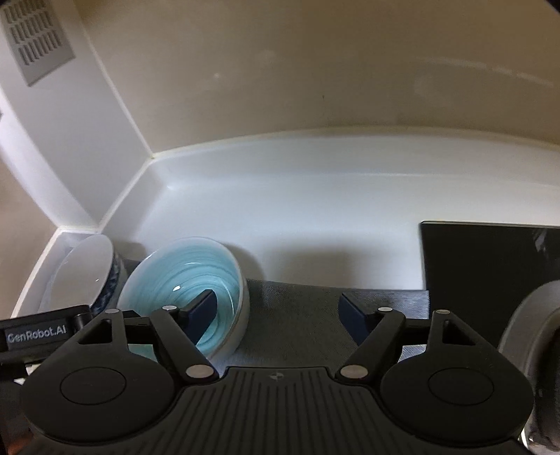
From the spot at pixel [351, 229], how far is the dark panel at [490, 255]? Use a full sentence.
The Euclidean distance from the spot at pixel [351, 229] to the dark panel at [490, 255] measures 5.8 in.
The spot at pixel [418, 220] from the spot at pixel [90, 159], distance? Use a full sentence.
In the real scene, the spot at pixel [418, 220] and the spot at pixel [90, 159] are separated by 15.7 in, point to point.
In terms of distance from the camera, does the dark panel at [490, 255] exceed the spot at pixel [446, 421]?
yes
